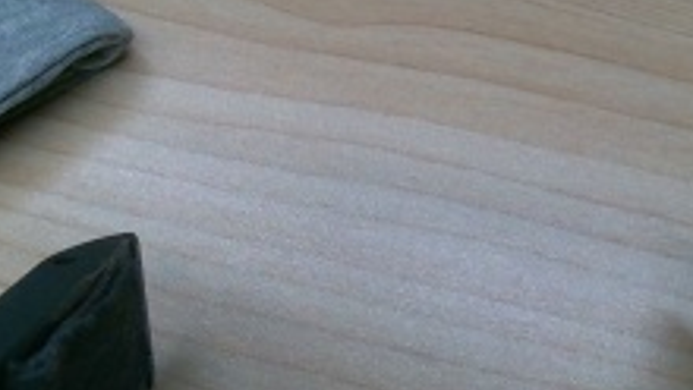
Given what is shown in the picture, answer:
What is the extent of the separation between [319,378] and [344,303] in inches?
0.48

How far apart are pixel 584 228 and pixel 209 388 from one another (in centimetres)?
6.5

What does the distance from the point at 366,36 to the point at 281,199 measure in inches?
1.54

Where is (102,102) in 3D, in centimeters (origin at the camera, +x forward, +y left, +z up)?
(12.8, 4.5, 1.7)

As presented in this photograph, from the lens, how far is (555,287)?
0.107m

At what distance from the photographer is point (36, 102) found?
131 millimetres

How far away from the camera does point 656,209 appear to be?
0.113m

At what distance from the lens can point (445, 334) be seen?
10.4 cm

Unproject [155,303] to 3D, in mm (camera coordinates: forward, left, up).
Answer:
(110, 30, -17)

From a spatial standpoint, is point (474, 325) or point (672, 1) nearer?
point (474, 325)

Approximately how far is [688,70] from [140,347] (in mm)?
108

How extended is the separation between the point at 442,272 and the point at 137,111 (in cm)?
6.3

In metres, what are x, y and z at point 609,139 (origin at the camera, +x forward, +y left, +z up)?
(0.120, -0.047, 0.010)

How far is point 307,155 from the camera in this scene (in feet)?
0.396

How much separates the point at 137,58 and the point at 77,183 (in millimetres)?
29

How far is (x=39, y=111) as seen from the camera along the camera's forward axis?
0.422ft

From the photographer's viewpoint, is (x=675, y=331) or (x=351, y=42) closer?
(x=675, y=331)

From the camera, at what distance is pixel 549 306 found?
0.345 ft

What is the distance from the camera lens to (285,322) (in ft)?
0.348

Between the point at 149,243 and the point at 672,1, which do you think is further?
the point at 672,1

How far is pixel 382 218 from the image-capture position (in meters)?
0.114
